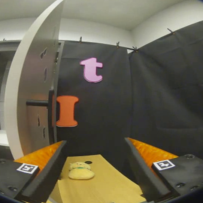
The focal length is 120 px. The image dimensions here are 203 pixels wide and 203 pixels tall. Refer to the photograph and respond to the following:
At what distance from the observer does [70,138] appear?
92.8cm

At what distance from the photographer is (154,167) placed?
0.08 m

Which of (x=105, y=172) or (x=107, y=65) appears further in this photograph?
(x=107, y=65)

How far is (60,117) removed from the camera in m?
0.89

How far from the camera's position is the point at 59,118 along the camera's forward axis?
883 mm

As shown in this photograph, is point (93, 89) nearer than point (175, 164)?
No

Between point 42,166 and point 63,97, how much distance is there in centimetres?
86.2

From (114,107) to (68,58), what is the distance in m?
0.66

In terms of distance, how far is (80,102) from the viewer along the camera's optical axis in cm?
99.4

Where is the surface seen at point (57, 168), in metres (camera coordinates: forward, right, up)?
(0.104, -0.045, -0.081)

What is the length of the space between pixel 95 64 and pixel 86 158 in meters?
0.93

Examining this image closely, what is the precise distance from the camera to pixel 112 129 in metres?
1.05

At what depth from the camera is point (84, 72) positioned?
104.4cm

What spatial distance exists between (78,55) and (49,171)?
1142mm

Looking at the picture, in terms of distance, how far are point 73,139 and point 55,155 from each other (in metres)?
0.89

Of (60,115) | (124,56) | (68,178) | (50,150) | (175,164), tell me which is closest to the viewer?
(175,164)

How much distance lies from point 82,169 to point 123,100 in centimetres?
76.3

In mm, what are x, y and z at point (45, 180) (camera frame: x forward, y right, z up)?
(67, -41, -69)

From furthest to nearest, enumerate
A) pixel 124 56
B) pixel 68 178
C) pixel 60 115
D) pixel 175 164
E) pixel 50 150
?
pixel 124 56
pixel 60 115
pixel 68 178
pixel 50 150
pixel 175 164

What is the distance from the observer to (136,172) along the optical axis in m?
0.10

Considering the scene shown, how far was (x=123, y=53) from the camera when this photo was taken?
123.2cm

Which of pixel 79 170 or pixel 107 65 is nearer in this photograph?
pixel 79 170

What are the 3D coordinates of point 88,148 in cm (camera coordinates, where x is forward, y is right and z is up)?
(96.4, -10.7, -46.0)
